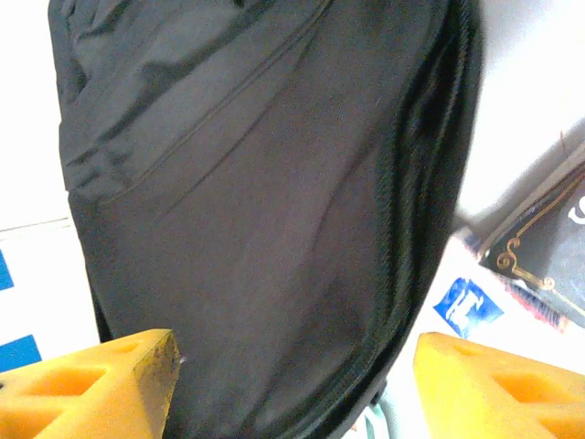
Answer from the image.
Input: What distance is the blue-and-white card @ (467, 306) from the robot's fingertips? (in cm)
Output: 15.5
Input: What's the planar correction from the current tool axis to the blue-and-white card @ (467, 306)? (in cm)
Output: right: 10.1 and down: 6.7
